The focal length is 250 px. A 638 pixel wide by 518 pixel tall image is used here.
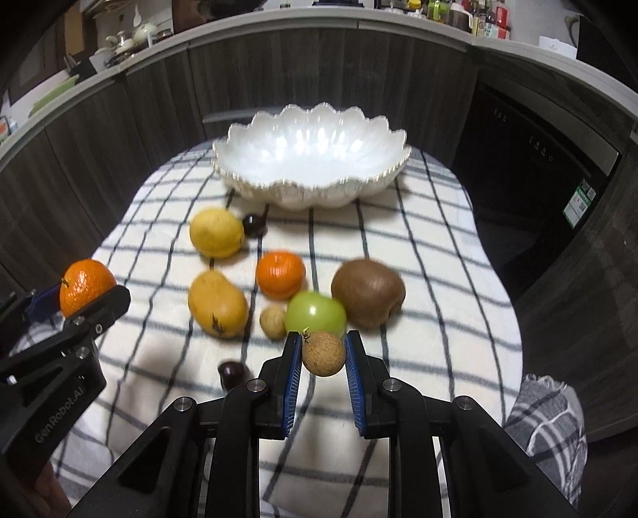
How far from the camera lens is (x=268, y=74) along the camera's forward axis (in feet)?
2.018

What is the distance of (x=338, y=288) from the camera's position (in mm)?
202

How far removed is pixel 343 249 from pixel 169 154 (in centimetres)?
109.0

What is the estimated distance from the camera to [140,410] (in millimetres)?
155

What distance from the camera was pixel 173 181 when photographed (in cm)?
36.7

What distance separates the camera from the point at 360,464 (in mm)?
145

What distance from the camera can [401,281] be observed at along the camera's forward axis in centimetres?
19.4

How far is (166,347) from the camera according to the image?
0.196m

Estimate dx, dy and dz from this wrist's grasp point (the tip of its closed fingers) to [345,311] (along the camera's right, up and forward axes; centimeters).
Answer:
(1.8, 0.6, 7.1)

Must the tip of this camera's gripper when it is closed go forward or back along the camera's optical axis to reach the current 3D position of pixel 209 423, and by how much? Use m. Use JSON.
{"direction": "back", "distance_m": 0.070}

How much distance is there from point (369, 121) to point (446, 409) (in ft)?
1.431

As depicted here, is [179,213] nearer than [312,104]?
Yes

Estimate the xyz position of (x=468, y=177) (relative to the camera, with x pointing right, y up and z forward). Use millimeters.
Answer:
(489, 326, 674)

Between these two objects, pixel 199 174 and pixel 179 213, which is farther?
pixel 199 174

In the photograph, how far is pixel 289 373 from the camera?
82 millimetres

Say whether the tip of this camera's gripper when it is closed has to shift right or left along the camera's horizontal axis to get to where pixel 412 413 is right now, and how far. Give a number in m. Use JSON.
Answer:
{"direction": "right", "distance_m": 0.025}

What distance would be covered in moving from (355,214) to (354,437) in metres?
0.252

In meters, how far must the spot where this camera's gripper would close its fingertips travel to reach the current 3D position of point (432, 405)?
0.073

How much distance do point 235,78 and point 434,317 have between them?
93.7 centimetres

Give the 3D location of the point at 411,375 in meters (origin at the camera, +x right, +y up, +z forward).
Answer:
(0.075, -0.087, 0.188)

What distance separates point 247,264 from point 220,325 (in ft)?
0.308

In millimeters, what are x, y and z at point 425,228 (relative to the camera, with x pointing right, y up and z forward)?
(132, 59, 294)

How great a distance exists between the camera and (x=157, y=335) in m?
0.202

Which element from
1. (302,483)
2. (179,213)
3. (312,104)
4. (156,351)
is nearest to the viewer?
(302,483)

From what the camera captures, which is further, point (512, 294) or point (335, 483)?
point (512, 294)

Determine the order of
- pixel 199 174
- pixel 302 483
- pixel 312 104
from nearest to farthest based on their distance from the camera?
pixel 302 483 → pixel 199 174 → pixel 312 104

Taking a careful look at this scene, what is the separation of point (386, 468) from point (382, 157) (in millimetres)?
393
